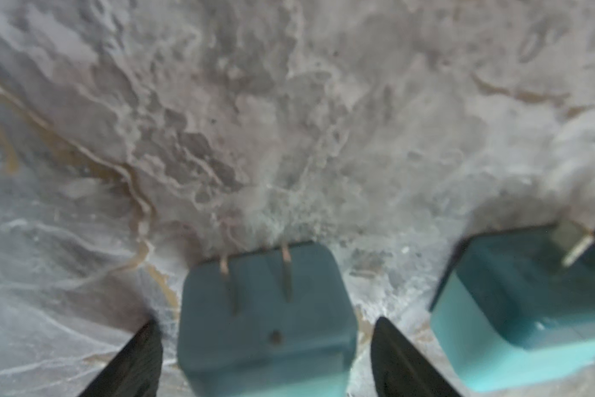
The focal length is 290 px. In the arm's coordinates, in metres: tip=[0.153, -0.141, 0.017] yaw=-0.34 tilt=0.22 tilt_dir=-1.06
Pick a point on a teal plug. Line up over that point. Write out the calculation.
Teal plug: at (265, 328)
Going straight down, the gripper lands at: (263, 311)
Gap right in the image ≈ -0.003 m
Gap up in the image ≈ 0.026 m (as if seen from straight overhead; perspective puts the point's pixel below the landing spot)
Image right, in the arm's axes = (cos(yaw), sin(yaw)) = (cos(-0.34), sin(-0.34)) = (0.943, -0.333)
Image up, in the arm's axes = (-sin(yaw), cos(yaw)) = (0.333, 0.943)
Move = gap right × image right + gap up × image up = -0.003 × (0.943, -0.333) + 0.026 × (0.333, 0.943) = (0.006, 0.026) m
Goal = tip + move = (0.153, -0.141) + (0.006, 0.026) = (0.159, -0.115) m
Length of the move = √(0.006² + 0.026²) = 0.027 m
Lined up to begin with (within 0.02 m)? 0.027 ≥ 0.02, so no
